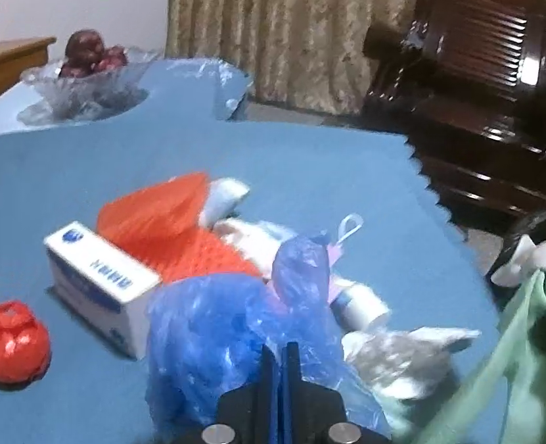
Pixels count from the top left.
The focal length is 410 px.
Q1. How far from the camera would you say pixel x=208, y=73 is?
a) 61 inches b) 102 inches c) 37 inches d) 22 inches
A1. c)

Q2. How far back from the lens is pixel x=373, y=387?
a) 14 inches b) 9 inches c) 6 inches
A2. b)

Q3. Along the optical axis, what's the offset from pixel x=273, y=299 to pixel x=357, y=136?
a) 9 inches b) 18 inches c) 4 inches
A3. b)

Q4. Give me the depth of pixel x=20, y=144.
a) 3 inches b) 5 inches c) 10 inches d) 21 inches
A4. d)

